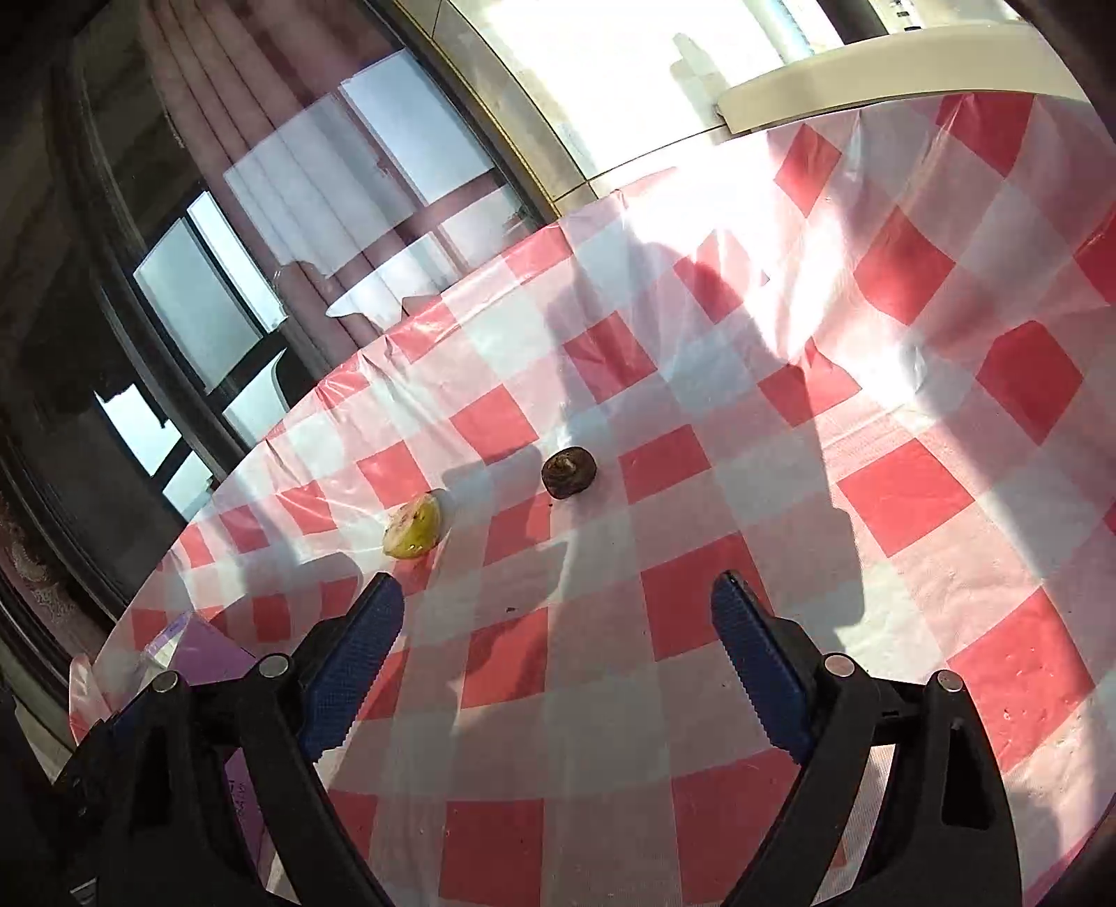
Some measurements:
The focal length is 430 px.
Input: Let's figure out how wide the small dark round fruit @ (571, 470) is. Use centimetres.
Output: 4 cm.
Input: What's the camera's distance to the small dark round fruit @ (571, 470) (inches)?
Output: 12 in.
